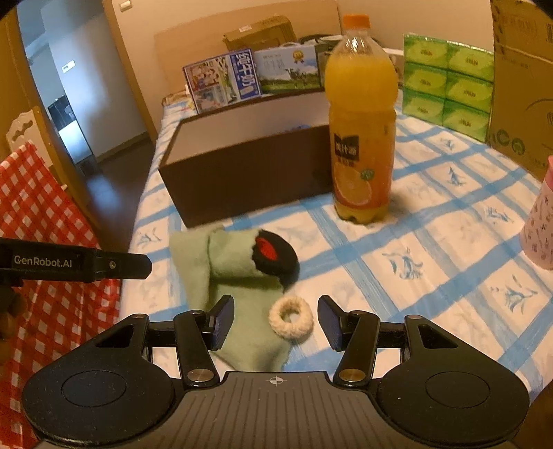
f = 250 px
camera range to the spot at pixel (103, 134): 236 cm
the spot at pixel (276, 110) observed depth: 53 cm
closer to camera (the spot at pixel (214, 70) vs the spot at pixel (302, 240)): the spot at pixel (302, 240)
